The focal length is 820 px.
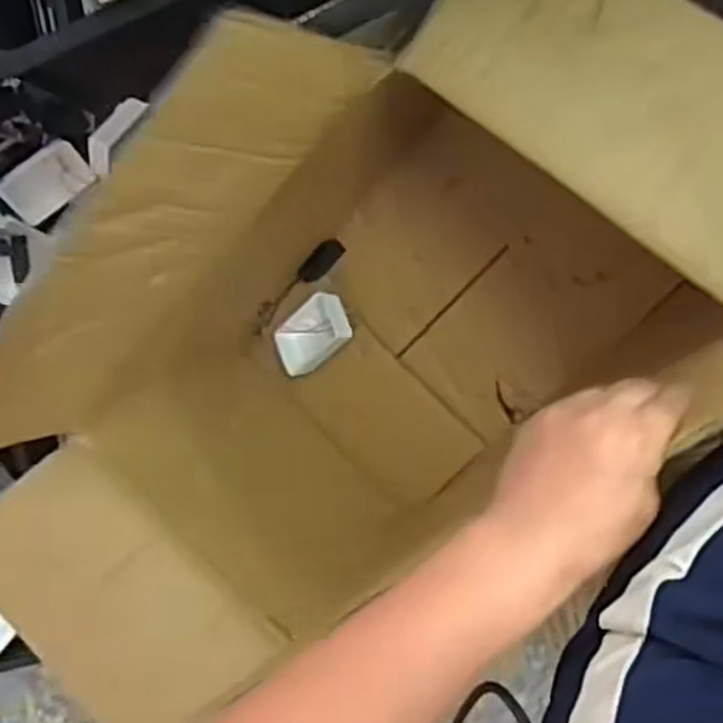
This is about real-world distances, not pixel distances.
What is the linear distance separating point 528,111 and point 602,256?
0.924ft

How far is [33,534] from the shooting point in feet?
2.294

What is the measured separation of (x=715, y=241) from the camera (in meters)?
0.480

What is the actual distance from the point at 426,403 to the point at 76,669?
0.415 meters

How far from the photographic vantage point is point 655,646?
33.3cm

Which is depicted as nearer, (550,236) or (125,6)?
(125,6)

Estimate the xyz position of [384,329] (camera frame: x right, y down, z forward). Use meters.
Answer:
(0.026, -0.035, 0.877)

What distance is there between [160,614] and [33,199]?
476 millimetres

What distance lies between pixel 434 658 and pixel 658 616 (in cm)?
9.4

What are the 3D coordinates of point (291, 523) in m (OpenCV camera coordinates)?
(-0.071, 0.165, 0.850)

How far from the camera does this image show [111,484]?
0.742m

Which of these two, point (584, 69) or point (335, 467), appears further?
point (335, 467)

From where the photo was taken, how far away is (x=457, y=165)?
77.0 cm

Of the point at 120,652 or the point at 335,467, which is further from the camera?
the point at 335,467

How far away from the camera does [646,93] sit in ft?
1.564

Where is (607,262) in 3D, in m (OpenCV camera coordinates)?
(0.226, -0.091, 0.739)

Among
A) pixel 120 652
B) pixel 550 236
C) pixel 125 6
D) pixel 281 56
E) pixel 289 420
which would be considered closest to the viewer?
pixel 125 6

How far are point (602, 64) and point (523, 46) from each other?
4.9 cm

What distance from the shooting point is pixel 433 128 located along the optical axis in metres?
0.762

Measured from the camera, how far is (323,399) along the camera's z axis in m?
0.905

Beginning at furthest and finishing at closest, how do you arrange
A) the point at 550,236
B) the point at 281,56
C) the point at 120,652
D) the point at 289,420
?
the point at 289,420, the point at 550,236, the point at 120,652, the point at 281,56

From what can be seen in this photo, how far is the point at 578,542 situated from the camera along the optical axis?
0.368 m

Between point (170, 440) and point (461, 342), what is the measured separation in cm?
30.8
